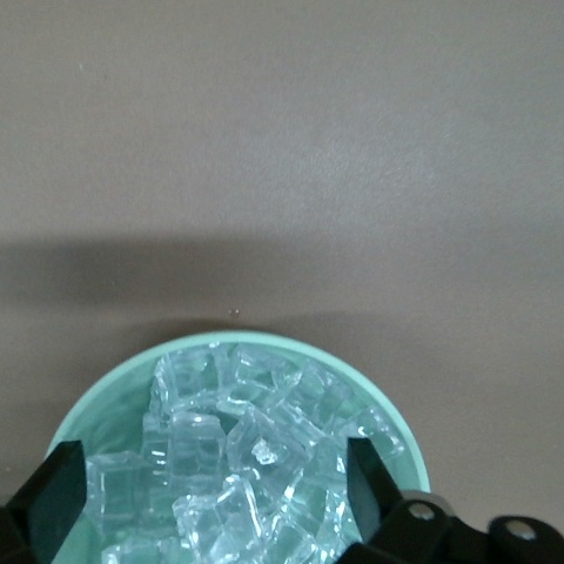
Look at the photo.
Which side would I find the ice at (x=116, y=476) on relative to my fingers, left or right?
left

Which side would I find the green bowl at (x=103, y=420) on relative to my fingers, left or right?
left

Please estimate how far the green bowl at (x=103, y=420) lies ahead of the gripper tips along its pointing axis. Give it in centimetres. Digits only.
0.5

